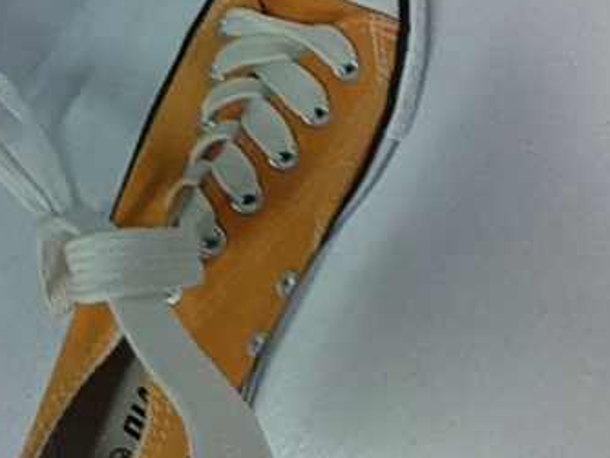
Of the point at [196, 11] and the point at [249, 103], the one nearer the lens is the point at [249, 103].
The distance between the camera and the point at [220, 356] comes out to 17.5 cm.
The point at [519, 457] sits 20.4 cm from the camera.
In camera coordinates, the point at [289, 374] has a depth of 22.4 cm.
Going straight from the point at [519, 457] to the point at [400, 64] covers 14.0 cm.
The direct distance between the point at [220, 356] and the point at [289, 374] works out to 5.5 cm.
